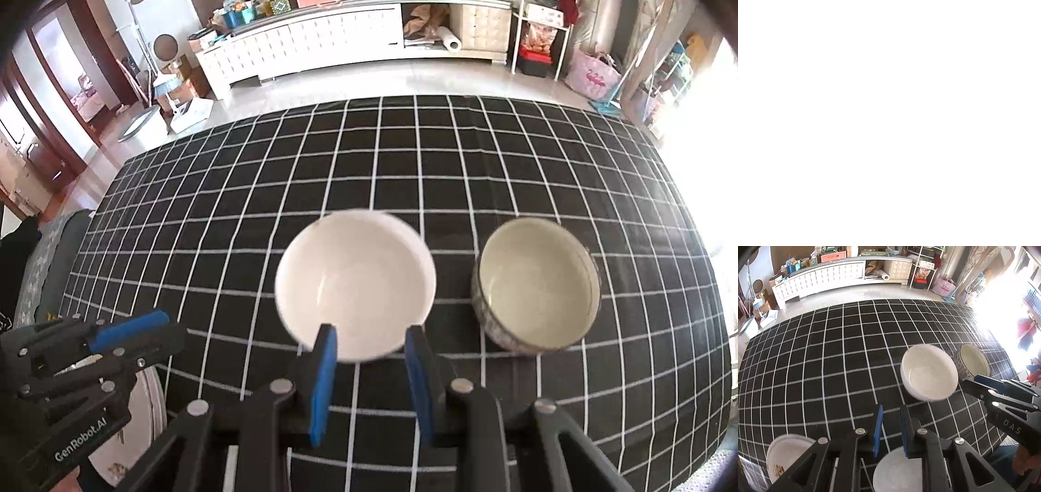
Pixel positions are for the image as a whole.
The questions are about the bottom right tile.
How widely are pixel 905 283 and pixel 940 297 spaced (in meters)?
0.531

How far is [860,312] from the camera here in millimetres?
345

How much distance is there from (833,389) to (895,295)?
4.568 feet

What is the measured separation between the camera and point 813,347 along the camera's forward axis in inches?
10.37

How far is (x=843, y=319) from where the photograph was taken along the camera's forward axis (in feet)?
1.052

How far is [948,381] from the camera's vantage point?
220mm

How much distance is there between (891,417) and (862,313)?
0.303m

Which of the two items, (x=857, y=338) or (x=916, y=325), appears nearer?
(x=857, y=338)

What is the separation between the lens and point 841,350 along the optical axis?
10.64 inches

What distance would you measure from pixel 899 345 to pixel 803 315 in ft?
1.143

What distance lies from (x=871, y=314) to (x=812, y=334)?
18.4cm

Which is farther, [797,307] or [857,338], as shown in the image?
[797,307]

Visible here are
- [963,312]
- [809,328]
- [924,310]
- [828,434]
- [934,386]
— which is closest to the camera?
[828,434]

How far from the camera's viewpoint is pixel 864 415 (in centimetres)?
21.1

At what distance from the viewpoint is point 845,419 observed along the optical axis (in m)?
0.202

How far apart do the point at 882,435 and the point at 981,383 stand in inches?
7.39

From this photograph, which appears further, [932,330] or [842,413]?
[932,330]

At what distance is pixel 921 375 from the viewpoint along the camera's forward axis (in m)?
0.247

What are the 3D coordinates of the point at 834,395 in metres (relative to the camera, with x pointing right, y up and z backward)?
(-0.108, -0.051, -0.219)

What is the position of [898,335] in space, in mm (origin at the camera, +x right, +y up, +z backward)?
(23, 89, -316)

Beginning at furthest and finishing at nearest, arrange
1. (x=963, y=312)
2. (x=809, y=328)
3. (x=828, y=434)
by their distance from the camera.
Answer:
(x=963, y=312) > (x=809, y=328) > (x=828, y=434)

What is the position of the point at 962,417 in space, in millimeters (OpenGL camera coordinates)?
(167, -110, -230)

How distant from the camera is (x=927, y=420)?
22.1cm
